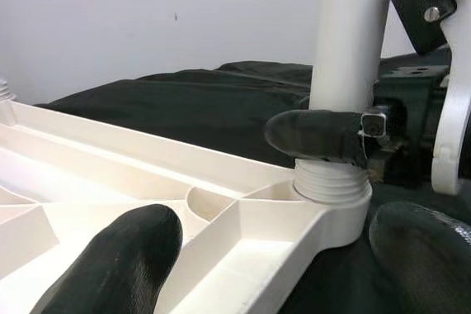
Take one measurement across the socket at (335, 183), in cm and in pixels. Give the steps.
Real size ≈ 4.9 cm
Endpoints: (294, 178), (368, 188)
Size in pixels = √((368 − 294)² + (188 − 178)²) = 75 px
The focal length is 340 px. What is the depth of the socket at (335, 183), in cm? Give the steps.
Distance = focal length × real size ÷ size in pixels = 340 × 4.9 ÷ 75 = 22.2 cm
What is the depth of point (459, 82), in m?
0.141
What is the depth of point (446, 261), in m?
0.070
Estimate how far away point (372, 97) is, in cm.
18.0
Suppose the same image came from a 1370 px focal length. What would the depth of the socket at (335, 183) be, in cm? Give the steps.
Distance = focal length × real size ÷ size in pixels = 1370 × 4.9 ÷ 75 = 89.5 cm
